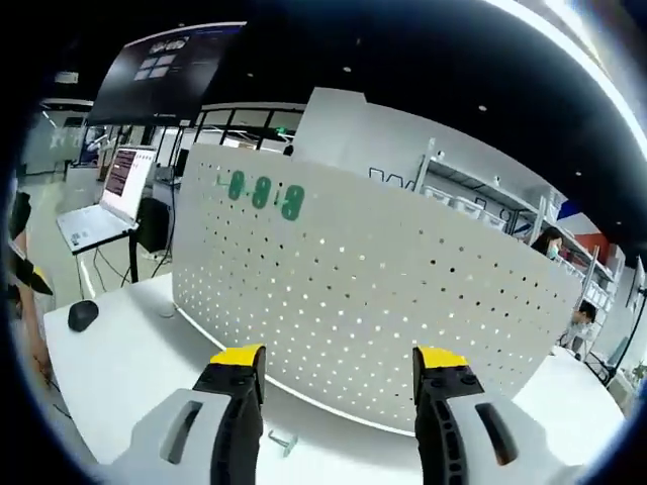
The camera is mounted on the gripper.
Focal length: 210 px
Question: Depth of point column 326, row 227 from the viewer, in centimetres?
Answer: ~25.3cm

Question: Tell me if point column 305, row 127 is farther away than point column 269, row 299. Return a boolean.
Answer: true

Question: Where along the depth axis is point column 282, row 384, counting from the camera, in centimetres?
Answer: ~32.0cm

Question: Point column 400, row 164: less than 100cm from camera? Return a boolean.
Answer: false

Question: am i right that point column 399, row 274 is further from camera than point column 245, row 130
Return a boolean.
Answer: false

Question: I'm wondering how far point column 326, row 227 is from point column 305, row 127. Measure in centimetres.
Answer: ~292.5cm

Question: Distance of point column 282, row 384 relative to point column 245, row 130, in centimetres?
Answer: ~451.5cm

